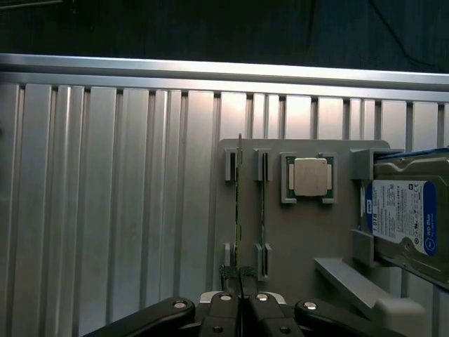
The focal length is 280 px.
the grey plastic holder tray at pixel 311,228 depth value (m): 0.328
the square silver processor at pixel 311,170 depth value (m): 0.316
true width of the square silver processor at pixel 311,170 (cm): 3.8
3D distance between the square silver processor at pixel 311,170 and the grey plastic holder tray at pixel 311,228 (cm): 7.0
